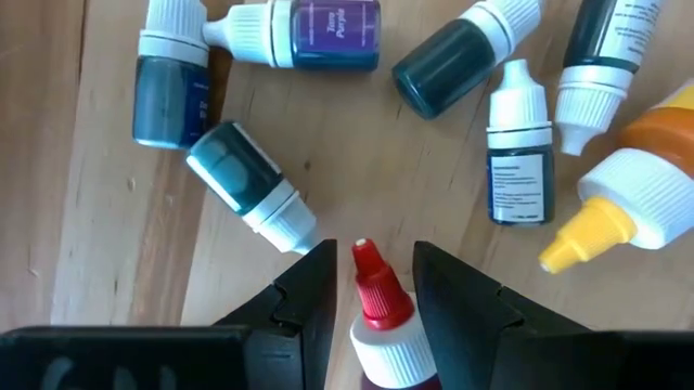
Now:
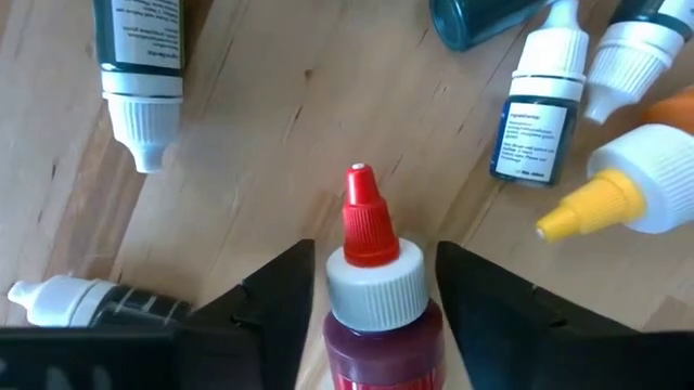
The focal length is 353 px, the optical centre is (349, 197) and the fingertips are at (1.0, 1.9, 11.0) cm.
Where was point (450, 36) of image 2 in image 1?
[418, 108]
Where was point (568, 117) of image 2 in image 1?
[545, 160]
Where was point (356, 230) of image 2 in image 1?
[369, 298]
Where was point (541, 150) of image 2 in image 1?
[529, 194]
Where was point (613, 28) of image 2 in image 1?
[566, 72]
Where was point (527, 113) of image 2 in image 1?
[508, 165]
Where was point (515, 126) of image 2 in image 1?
[500, 177]
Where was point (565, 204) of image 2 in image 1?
[560, 237]
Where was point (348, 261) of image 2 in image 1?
[368, 326]
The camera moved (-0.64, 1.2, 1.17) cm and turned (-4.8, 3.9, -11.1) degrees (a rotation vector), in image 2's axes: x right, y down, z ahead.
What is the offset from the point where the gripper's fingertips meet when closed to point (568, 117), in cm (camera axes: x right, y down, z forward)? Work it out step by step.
In image 1: (545, 160)
Lens distortion: small
Corrected for the turn = (545, 160) rotated by (4.8, -3.9, 11.1) degrees = (522, 167)
Disparity in y = 167 - 117 = 50 px
Pixels from centre = 167 - 197 = -30 px
Depth = (focal length * move down - pixels from centre * move ahead) / disparity = (353 * 1.2 - (-30) * 1.17) / 50 = (423.6 - (-35.1)) / 50 = 458.7 / 50 = 9.2 cm
Right of the camera = (x - centre x) * depth / focal length = (568 - 349) * 9.2 / 353 = 5.7 cm
Down from the camera = (y - centre y) * depth / focal length = (117 - 197) * 9.2 / 353 = -2.1 cm
From the fingertips = (right, down, depth) - fingertips = (5.7, -2.1, 9.2) - (1.0, 1.9, 11.0) = (4.7, -4.0, -1.8) cm
Would closing now pinch that exact spot? no
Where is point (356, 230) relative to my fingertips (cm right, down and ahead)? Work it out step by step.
In image 1: (369, 298)
Lens distortion: small
Corrected for the turn = (369, 298) rotated by (4.8, -3.9, 11.1) degrees = (328, 266)
Disparity in y = 266 - 230 = 36 px
Pixels from centre = 266 - 197 = 69 px
Depth = (focal length * move down - pixels from centre * move ahead) / disparity = (353 * 1.2 - 69 * 1.17) / 36 = (423.6 - 80.73) / 36 = 342.87 / 36 = 9.5 cm
Right of the camera = (x - centre x) * depth / focal length = (356 - 349) * 9.5 / 353 = 0.2 cm
Down from the camera = (y - centre y) * depth / focal length = (230 - 197) * 9.5 / 353 = 0.9 cm
From the fingertips = (right, down, depth) - fingertips = (0.2, 0.9, 9.5) - (1.0, 1.9, 11.0) = (-0.8, -1.0, -1.5) cm
Would closing now pinch that exact spot? maybe
